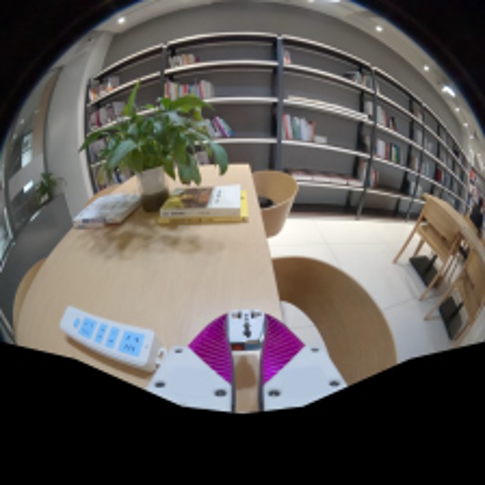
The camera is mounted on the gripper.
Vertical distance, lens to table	0.239 m
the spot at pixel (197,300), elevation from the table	0.000 m
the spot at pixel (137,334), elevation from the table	0.033 m
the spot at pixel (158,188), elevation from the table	0.068 m
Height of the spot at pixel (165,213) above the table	0.032 m
